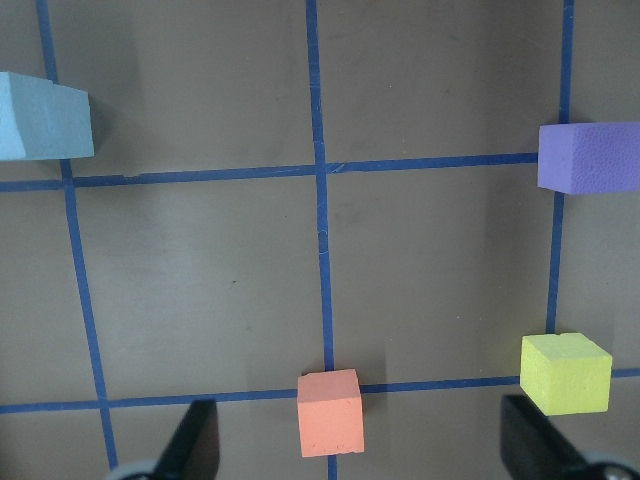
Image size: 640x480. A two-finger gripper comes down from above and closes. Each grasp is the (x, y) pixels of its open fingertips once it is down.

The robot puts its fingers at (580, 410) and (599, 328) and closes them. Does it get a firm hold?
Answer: Yes

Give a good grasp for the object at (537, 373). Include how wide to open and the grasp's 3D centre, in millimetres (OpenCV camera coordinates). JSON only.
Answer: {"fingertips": [[531, 400], [600, 340]], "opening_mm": 90, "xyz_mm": [244, 131, 464]}

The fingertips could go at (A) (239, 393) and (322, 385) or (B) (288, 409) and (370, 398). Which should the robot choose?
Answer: B

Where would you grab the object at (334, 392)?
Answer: [[289, 412], [370, 407]]

